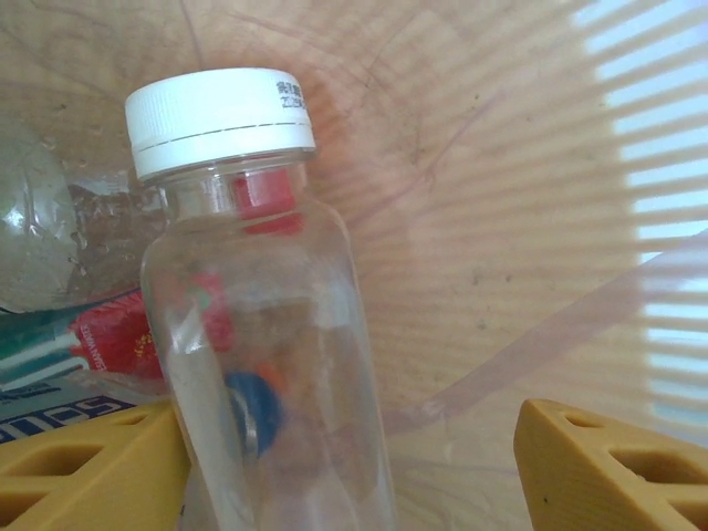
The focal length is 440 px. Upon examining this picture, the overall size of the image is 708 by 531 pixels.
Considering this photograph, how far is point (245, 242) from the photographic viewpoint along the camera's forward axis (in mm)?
82

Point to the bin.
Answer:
(498, 166)

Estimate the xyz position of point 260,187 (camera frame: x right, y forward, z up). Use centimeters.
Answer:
(-1.8, 8.4, 1.5)

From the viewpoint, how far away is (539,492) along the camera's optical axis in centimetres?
8.4

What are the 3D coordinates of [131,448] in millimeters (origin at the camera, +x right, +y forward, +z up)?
(-36, 71, -30)

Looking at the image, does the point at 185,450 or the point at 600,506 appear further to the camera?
the point at 185,450

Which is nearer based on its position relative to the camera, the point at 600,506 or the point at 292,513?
the point at 600,506

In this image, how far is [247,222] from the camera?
0.084 meters

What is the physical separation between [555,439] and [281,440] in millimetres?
50

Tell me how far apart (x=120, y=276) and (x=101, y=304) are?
0.034ft

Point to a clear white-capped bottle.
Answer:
(254, 321)

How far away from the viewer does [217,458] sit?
8.0 centimetres

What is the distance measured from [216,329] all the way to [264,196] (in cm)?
2.7

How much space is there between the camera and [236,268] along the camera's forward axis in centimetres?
7.9

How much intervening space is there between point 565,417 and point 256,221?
6.9 cm

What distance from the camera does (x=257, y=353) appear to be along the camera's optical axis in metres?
0.079

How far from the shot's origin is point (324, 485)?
86 millimetres

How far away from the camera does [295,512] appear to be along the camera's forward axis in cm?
8.5
